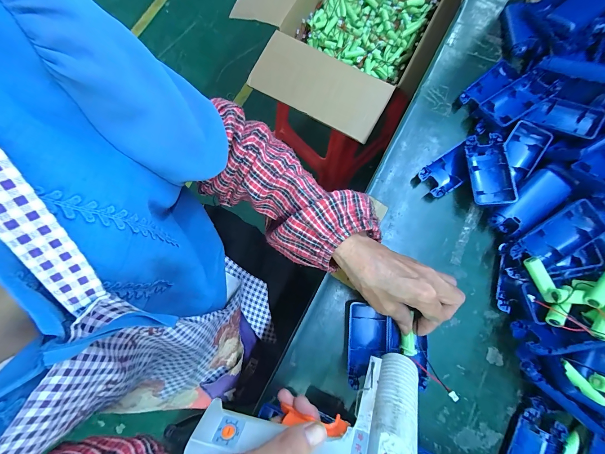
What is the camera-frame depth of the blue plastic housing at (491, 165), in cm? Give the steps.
Edge pixels: (489, 133), (502, 204)
Physical span across the line of sight: about 8.9 cm
Apparent span = sqrt((502 - 489)^2 + (204 - 133)^2) = 72 px
Focal length: about 270 px
Distance = focal length * physical span / apparent span = 270 * 8.9 / 72 = 33.4 cm
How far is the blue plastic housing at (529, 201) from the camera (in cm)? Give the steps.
Edge pixels: (503, 233), (566, 170)
Physical span across the line of sight: about 10.3 cm
Apparent span = sqrt((566 - 503)^2 + (233 - 170)^2) = 89 px
Distance = focal length * physical span / apparent span = 270 * 10.3 / 89 = 31.2 cm
